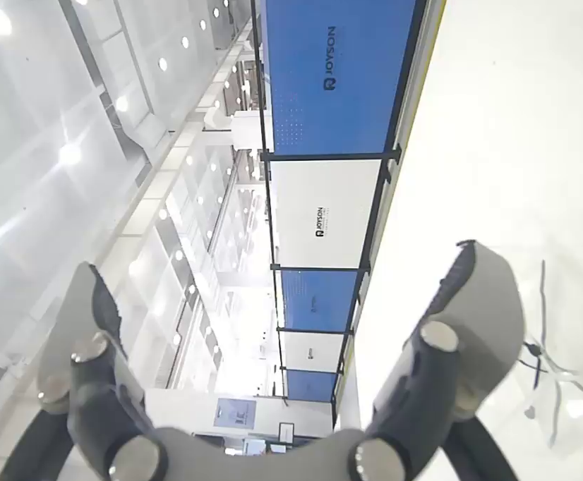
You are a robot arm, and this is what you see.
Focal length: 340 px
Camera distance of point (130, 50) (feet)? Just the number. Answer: 19.9
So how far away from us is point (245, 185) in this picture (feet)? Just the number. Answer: 26.0
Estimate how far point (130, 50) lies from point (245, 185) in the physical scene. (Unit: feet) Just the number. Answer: 11.9
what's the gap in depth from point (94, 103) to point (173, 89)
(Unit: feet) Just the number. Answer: 7.0
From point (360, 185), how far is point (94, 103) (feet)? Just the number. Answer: 17.0
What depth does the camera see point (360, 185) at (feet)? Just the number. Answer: 8.8
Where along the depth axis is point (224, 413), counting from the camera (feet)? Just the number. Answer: 17.6
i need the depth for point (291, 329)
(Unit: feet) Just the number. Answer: 13.4
